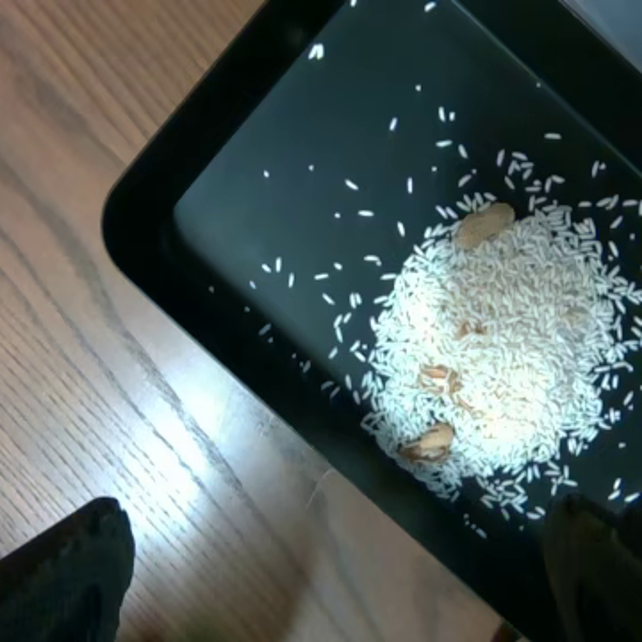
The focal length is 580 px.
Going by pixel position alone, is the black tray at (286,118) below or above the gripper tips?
Above.
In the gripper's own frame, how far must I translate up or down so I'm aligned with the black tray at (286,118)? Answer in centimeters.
Up: 4.0 centimeters.
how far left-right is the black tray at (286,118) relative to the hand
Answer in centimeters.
Left: 2.1 centimeters.
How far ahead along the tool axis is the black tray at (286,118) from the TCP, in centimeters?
20.1 centimeters.
